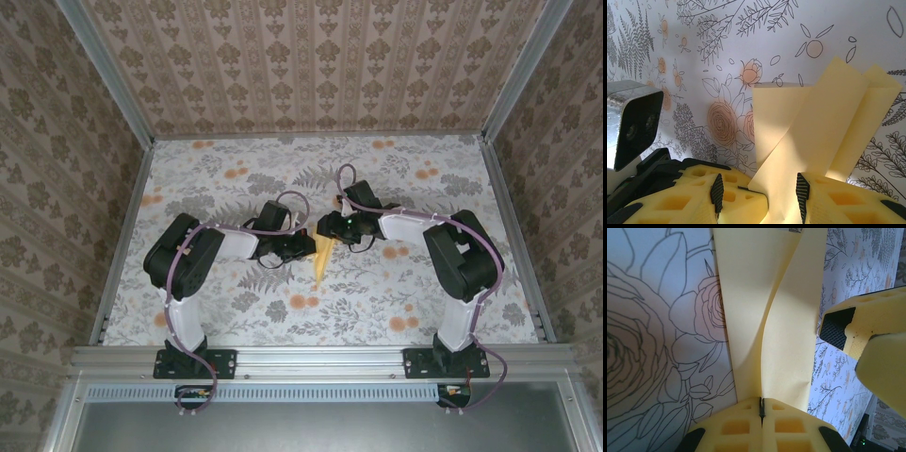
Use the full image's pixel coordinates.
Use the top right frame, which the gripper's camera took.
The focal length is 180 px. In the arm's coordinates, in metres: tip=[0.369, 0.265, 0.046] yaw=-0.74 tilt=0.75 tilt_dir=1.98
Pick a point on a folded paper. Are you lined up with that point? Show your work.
Folded paper: pixel (817, 121)
Spot straight below the gripper: (788, 163)
Error right in the picture ≈ 0.018 m
Error up in the picture ≈ 0.028 m
Picture right, in the arm's axes = (cos(yaw), sin(yaw)) = (cos(-0.74), sin(-0.74)) = (0.738, -0.674)
Picture up, in the arm's axes = (-sin(yaw), cos(yaw)) = (0.674, 0.738)
Move = error right × picture right + error up × picture up = 0.018 × (0.738, -0.674) + 0.028 × (0.674, 0.738) = (0.032, 0.009) m
Goal = tip + move = (0.369, 0.265) + (0.032, 0.009) = (0.401, 0.274) m
Length of the move = √(0.032² + 0.009²) = 0.033 m
Lined up (within 0.02 m)? 0.033 ≥ 0.02, so no
